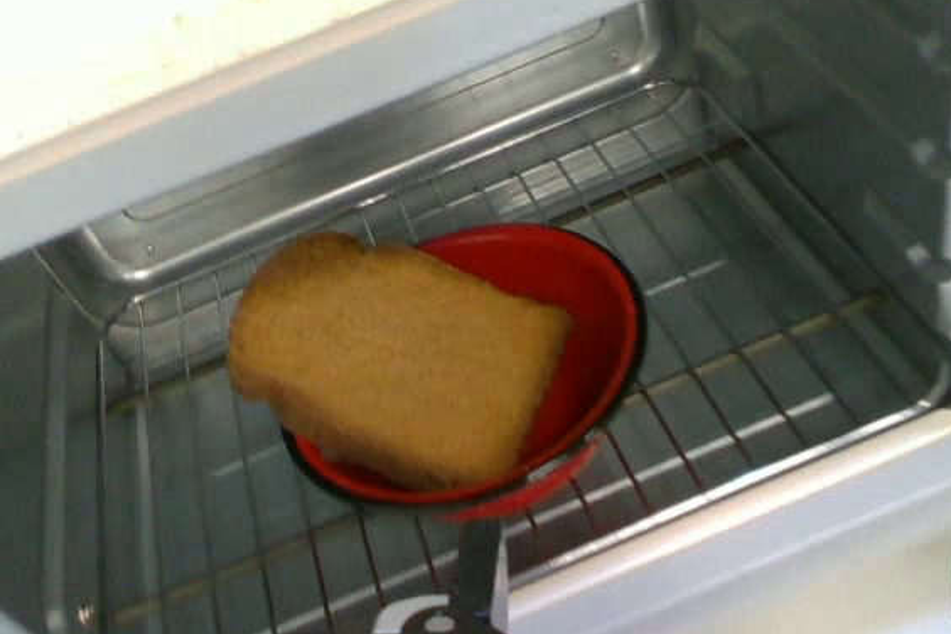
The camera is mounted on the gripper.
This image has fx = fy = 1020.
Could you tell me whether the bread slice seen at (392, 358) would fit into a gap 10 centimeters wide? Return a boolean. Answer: false
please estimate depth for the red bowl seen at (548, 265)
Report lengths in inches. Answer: 18 inches
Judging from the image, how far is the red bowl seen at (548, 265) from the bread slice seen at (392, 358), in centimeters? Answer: 8 centimeters
